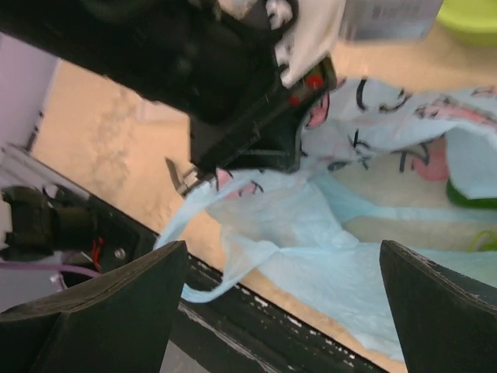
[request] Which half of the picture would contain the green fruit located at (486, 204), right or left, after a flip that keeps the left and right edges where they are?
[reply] right
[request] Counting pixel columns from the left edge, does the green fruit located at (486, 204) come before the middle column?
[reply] no
